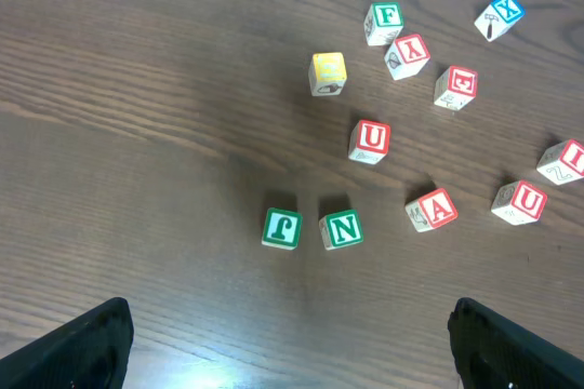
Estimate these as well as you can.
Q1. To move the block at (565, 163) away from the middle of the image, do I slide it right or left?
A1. right

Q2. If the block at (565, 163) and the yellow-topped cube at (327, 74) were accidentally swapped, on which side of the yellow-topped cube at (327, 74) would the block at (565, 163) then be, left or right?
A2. left

